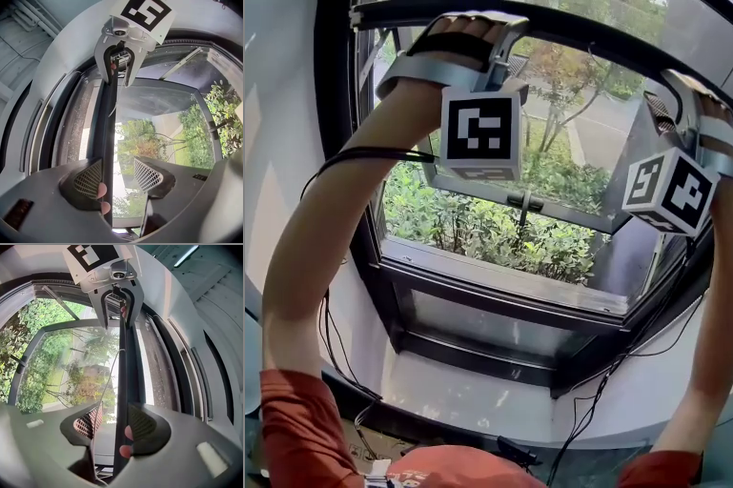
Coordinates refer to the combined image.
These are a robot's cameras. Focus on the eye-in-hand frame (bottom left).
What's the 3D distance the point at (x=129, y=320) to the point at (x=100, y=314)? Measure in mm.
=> 66 millimeters.
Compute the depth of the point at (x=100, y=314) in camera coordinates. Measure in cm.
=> 13.4 centimeters.
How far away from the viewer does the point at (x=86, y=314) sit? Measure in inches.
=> 14.0 inches.
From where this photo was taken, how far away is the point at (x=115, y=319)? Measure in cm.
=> 39.7 centimeters.
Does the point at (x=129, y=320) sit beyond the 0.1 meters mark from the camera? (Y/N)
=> Y.
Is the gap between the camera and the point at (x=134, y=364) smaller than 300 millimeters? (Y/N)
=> Y.
